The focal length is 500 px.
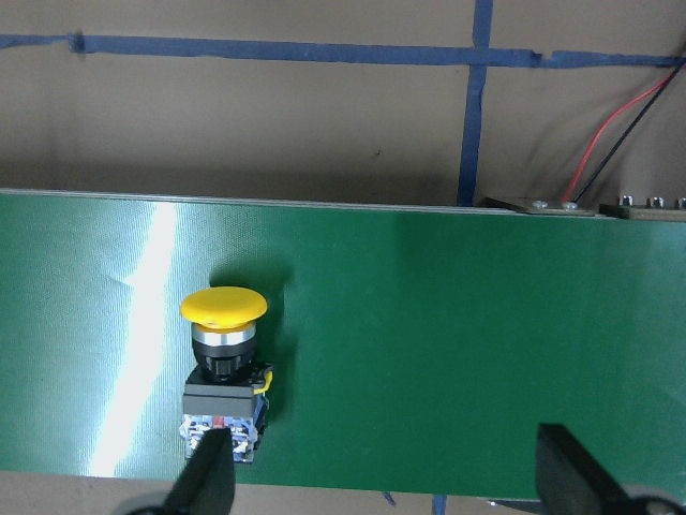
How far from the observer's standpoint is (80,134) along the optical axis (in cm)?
30.3

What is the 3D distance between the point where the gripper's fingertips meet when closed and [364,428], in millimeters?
104

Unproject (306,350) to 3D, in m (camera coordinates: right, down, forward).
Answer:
(-0.020, 0.047, 0.252)

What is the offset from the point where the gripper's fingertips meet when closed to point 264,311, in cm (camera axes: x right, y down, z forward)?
(-5.1, -3.2, 7.9)

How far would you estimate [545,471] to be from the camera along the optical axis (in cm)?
13.9

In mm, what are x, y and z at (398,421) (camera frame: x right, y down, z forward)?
(27, 84, 258)

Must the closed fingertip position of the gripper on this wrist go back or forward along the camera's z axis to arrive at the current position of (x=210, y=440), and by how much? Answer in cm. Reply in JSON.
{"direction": "back", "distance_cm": 2.5}

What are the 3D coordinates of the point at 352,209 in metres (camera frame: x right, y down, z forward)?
(0.003, -0.023, 0.237)

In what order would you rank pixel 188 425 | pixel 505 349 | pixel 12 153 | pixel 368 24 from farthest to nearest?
1. pixel 12 153
2. pixel 368 24
3. pixel 505 349
4. pixel 188 425

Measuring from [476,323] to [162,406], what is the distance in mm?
167

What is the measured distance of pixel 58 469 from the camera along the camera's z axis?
10.47 inches

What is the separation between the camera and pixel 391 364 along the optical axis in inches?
9.92

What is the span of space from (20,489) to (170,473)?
0.176m

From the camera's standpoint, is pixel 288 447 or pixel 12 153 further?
pixel 12 153

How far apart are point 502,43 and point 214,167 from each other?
7.23 inches

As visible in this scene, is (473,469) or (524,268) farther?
(473,469)

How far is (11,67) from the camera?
0.296 metres

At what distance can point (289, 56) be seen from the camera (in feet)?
0.955

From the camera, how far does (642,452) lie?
0.843 ft

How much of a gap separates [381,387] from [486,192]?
13.4 centimetres

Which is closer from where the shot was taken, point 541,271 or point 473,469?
point 541,271

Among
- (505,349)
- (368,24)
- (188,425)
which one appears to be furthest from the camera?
(368,24)

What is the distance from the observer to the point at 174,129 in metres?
0.301

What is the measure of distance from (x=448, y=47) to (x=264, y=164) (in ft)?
0.418

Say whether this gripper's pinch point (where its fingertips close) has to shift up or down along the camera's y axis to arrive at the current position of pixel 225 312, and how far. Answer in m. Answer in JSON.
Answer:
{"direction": "up", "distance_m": 0.033}

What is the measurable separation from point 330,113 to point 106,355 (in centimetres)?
18.2

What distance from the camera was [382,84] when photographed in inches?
11.51
